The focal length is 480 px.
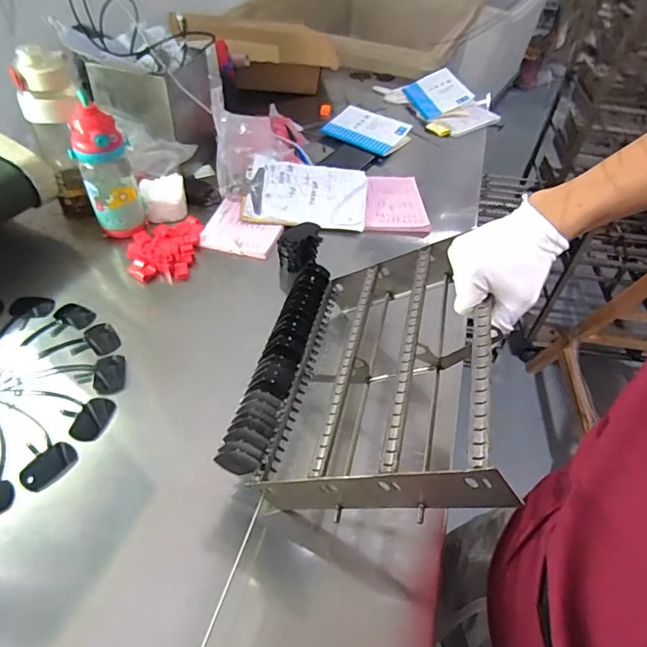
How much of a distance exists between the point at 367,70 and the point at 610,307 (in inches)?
36.83

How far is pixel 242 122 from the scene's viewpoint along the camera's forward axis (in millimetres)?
903

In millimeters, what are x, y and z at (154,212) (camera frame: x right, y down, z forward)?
(-290, -192, 819)

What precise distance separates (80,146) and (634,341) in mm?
1558

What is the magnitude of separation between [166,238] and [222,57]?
46.5 centimetres

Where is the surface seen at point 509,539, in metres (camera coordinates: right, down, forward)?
(0.201, 0.233, 0.512)

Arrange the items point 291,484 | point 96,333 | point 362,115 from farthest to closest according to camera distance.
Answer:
point 362,115
point 96,333
point 291,484

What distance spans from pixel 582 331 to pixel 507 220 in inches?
45.14

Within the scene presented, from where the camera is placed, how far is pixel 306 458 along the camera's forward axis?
1.954ft

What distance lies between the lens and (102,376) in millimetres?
664

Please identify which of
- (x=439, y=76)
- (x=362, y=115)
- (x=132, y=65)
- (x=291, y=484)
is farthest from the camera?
(x=439, y=76)

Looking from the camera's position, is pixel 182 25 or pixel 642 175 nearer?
pixel 642 175

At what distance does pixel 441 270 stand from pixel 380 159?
0.50m

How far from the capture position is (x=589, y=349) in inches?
65.01

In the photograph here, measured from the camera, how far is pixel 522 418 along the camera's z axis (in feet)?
5.19

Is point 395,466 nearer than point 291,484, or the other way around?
point 395,466

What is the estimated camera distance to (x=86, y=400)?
1.935ft

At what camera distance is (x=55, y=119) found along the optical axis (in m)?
0.71

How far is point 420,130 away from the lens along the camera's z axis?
1.10 meters

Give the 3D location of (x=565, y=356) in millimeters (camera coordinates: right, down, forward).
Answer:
(754, 103, 1483)

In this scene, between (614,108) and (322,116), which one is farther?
(614,108)

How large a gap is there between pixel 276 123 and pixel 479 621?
0.93m

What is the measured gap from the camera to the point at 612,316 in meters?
1.36
